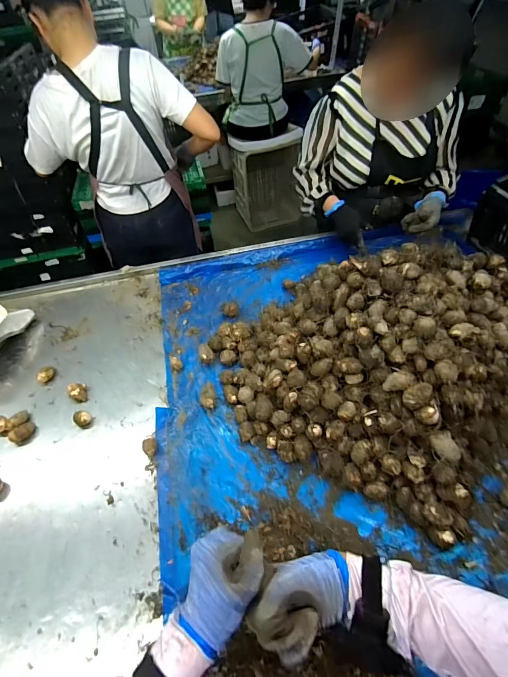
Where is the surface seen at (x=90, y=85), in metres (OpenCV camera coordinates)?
(-0.457, -0.711, 0.916)

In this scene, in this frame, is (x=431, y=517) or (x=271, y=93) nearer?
(x=431, y=517)

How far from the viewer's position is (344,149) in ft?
3.352

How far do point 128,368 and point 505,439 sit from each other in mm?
858

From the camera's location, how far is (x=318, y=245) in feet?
3.784

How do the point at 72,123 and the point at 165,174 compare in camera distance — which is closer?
the point at 72,123

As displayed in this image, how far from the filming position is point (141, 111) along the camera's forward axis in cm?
97.5

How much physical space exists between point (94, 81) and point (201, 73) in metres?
1.673

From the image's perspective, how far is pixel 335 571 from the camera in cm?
44.6

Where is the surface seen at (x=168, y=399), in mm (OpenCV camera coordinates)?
(-210, 144, 867)

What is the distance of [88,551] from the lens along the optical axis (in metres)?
0.682

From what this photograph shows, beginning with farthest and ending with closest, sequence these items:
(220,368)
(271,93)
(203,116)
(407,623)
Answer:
(271,93) → (203,116) → (220,368) → (407,623)

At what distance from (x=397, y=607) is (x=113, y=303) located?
962 millimetres

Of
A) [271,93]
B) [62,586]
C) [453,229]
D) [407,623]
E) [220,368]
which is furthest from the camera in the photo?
[271,93]

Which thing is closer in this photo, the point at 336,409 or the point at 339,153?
the point at 336,409

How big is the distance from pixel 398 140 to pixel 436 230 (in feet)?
1.056

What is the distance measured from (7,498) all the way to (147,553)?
335mm

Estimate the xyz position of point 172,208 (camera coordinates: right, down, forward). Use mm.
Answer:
(-308, -495, 1294)

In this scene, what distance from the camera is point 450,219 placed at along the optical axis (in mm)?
1178

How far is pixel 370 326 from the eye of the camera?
0.719m

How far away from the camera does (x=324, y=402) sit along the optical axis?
29.17 inches

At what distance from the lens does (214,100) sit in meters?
2.212

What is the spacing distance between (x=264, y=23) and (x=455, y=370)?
2062 mm
